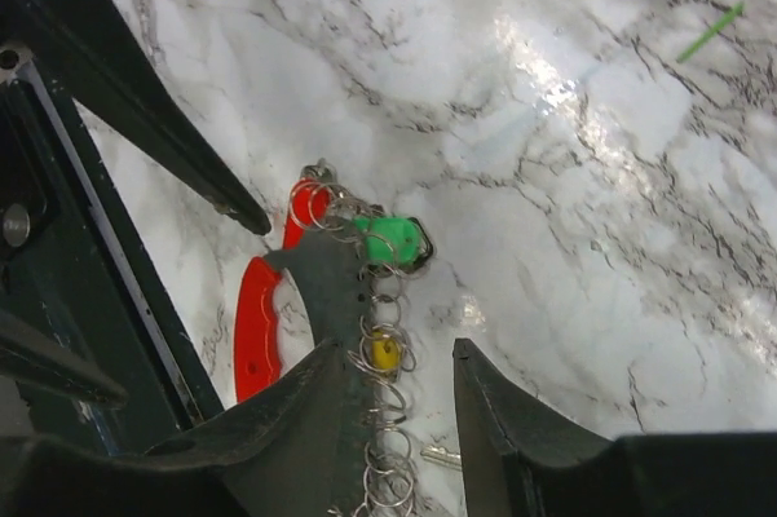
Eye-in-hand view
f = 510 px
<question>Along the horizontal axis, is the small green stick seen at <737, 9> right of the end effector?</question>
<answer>yes</answer>
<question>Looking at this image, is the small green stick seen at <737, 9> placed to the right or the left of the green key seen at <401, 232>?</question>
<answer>right</answer>
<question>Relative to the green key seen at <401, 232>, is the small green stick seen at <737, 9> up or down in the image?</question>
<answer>up</answer>
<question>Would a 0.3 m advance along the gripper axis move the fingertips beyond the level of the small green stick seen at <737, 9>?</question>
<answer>yes</answer>
